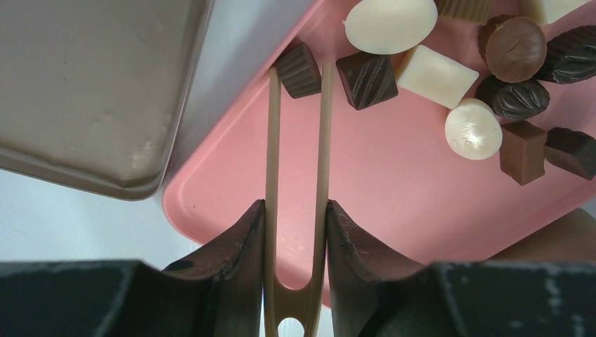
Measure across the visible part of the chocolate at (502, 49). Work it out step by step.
Actual span ≈ 3.2 cm
Endpoints: (478, 49), (546, 49)
Apparent span = 546 - 478 = 68 px
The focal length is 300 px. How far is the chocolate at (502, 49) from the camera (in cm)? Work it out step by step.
Distance from the camera = focal length · actual span / apparent span = 300 · 3.2 / 68 = 14.1 cm
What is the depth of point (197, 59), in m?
0.155
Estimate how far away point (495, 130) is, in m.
0.162
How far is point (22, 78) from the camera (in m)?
0.158
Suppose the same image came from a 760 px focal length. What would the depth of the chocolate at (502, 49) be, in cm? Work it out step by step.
Distance from the camera = focal length · actual span / apparent span = 760 · 3.2 / 68 = 35.8 cm
